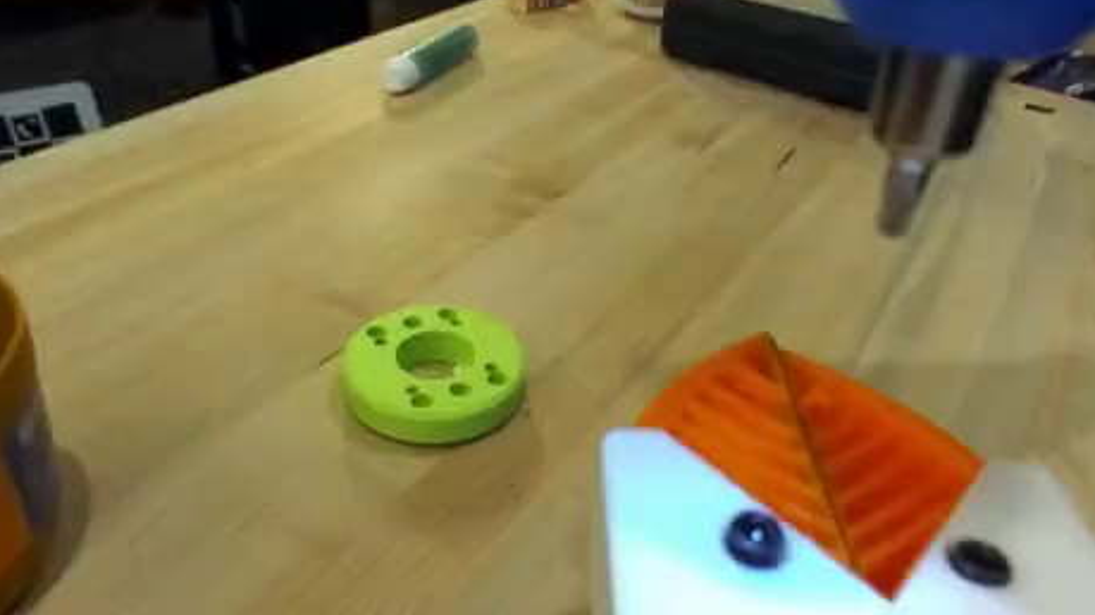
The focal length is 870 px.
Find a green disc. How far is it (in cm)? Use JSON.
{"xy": [432, 365], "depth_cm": 43.8}
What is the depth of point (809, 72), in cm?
78.0
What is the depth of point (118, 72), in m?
2.94
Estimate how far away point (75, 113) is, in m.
1.44
